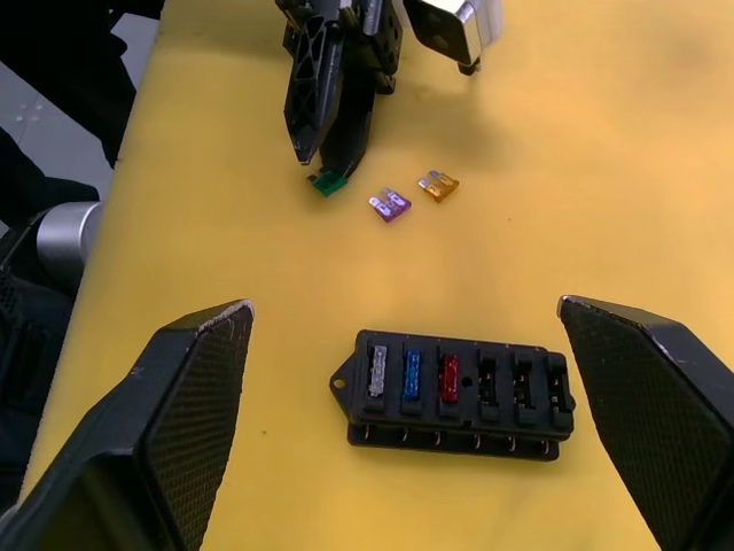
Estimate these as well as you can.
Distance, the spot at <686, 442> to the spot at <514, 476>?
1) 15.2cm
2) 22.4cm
1
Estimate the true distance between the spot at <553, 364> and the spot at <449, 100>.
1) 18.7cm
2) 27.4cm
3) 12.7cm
1
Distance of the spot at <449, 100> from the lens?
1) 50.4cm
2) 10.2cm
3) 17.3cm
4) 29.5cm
4
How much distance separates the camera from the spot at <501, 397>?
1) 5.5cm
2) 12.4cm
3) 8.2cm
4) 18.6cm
4
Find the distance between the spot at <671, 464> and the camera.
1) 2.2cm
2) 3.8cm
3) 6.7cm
3
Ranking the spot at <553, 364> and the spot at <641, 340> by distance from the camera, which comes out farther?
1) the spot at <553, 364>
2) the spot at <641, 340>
1
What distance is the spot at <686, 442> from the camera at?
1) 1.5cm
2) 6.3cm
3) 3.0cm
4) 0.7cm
2
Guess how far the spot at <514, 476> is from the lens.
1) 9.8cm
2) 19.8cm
2
